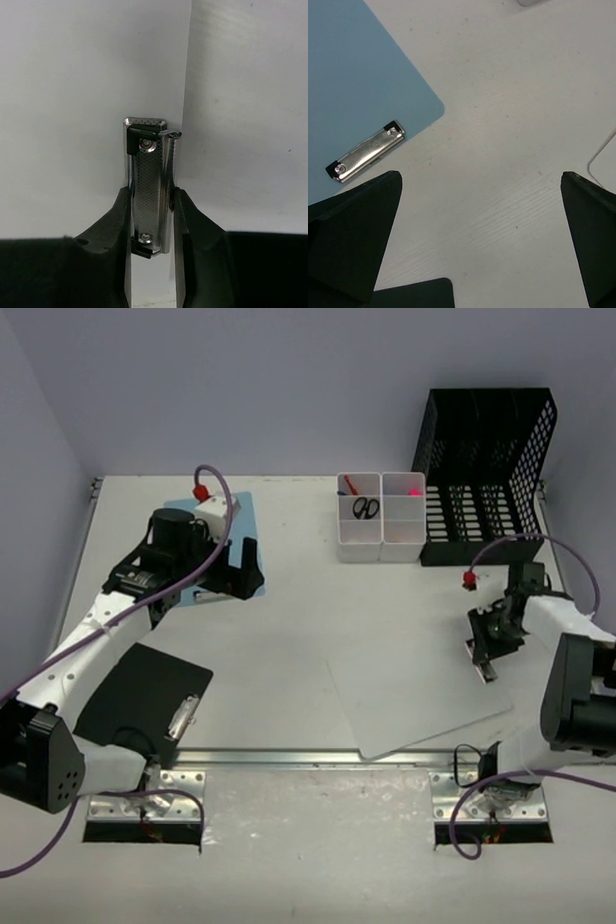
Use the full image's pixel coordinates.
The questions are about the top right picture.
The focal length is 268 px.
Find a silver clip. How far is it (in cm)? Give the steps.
Position in the image: (366, 154)
Edges: (330, 178), (402, 127)
Apparent span = √((402 − 330)² + (178 − 127)²) = 88 px
Actual span ≈ 10.2 cm
Depth = focal length × actual span ÷ apparent span = 268 × 10.2 ÷ 88 = 31.1 cm
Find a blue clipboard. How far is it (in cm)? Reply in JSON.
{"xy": [339, 82], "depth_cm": 32.6}
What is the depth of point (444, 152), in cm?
34.1
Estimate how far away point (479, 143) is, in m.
0.35
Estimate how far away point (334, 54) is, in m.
0.33
